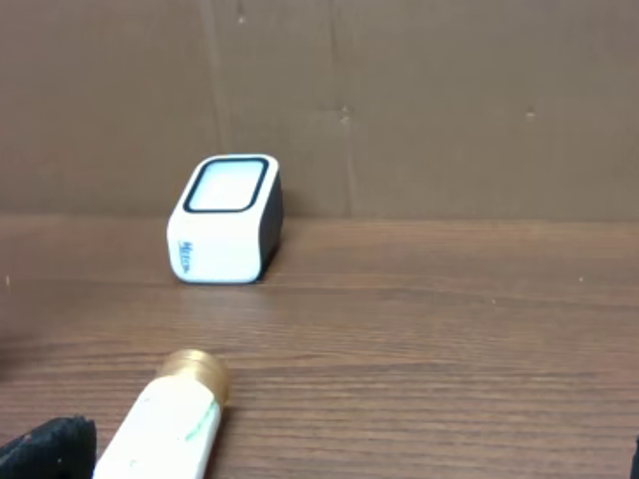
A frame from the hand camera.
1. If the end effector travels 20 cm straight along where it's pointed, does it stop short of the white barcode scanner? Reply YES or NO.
YES.
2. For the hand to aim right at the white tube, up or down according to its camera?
Needs to go down.
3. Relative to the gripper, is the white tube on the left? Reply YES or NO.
YES.
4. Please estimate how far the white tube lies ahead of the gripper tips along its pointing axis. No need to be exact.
14 cm from the fingertips.
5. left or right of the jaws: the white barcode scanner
Left, judging by the image.
